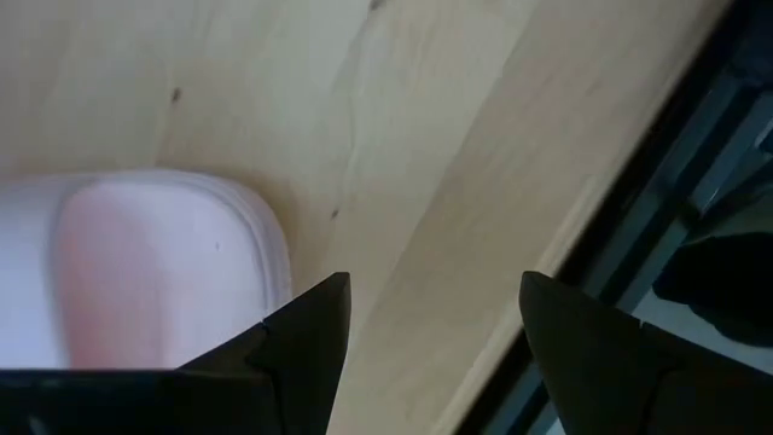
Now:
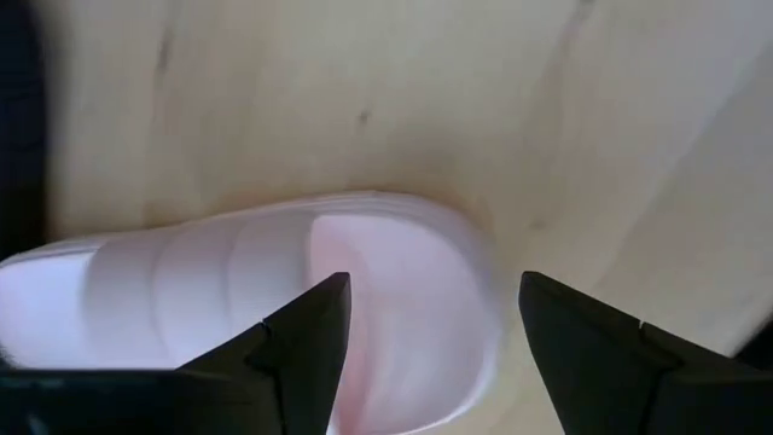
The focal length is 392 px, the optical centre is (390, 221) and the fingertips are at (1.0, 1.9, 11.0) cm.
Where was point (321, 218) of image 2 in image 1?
[104, 184]
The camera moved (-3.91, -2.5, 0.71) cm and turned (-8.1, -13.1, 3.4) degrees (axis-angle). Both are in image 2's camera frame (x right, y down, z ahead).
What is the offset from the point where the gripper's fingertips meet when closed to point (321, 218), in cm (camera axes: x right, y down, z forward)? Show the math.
In image 1: (104, 184)
Lens distortion: small
Corrected for the turn = (104, 184) rotated by (8.1, 13.1, -3.4) degrees = (217, 148)
Parallax in x = 217 − 321 = -104 px
Pixels from centre = 217 − 390 = -173 px
Depth = (focal length × move right − pixels from centre × move ahead) / parallax = (392 × (-3.91) − (-173) × 0.71) / (-104) = (-1532.72 − (-122.83)) / (-104) = -1409.89 / (-104) = 13.6 cm
Right of the camera = (x − centre x) × depth / focal length = (321 − 390) × 13.6 / 392 = -2.4 cm
Down from the camera = (y − centre y) × depth / focal length = (218 − 221) × 13.6 / 392 = -0.1 cm
From the fingertips = (right, down, depth) − fingertips = (-2.4, -0.1, 13.6) − (1.0, 1.9, 11.0) = (-3.4, -2.0, 2.6) cm
Would closing now pinch that exact spot? no
